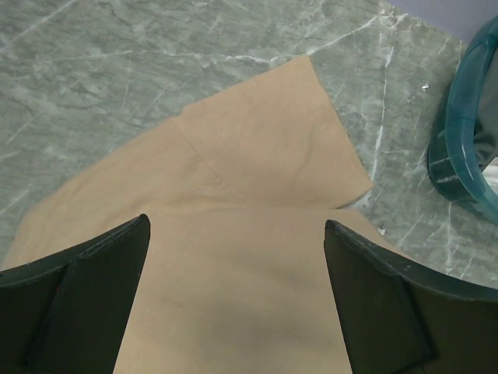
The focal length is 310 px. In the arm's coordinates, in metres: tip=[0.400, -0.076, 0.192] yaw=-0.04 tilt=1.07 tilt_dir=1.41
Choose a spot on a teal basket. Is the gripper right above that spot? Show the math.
Teal basket: pixel (455, 149)
Where the gripper would land: (209, 233)
Offset right in the image: about 0.231 m
Offset up in the image: about 0.082 m
Image right, in the arm's axes = (cos(yaw), sin(yaw)) = (cos(-0.04), sin(-0.04)) = (0.999, -0.040)
Image up, in the arm's axes = (-sin(yaw), cos(yaw)) = (0.040, 0.999)
Move = offset right * image right + offset up * image up = 0.231 * (0.999, -0.040) + 0.082 * (0.040, 0.999) = (0.234, 0.073) m
Goal = tip + move = (0.400, -0.076) + (0.234, 0.073) = (0.634, -0.003) m
Distance to move = sqrt(0.234^2 + 0.073^2) = 0.245 m
Lined up (within 0.02 m)? 0.245 >= 0.02, so no
